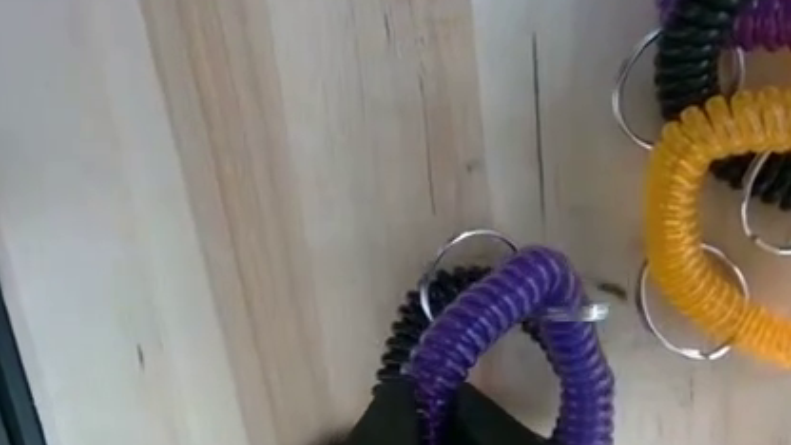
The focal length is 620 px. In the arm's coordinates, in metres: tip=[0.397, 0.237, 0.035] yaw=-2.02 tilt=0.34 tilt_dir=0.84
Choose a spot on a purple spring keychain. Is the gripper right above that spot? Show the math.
Purple spring keychain: pixel (529, 288)
Spot straight below the gripper: (479, 352)
Error right in the picture ≈ 0.013 m
Error up in the picture ≈ 0.022 m
Picture right, in the arm's axes = (cos(yaw), sin(yaw)) = (cos(-2.02), sin(-2.02)) = (-0.434, -0.901)
Picture up, in the arm's axes = (-sin(yaw), cos(yaw)) = (0.901, -0.434)
Move = error right × picture right + error up × picture up = 0.013 × (-0.434, -0.901) + 0.022 × (0.901, -0.434) = (0.014, -0.021) m
Target = tip + move = (0.397, 0.237) + (0.014, -0.021) = (0.411, 0.216) m
Distance to move = √(0.014² + (-0.021)²) = 0.025 m
Lined up (within 0.02 m)? 0.025 ≥ 0.02, so no
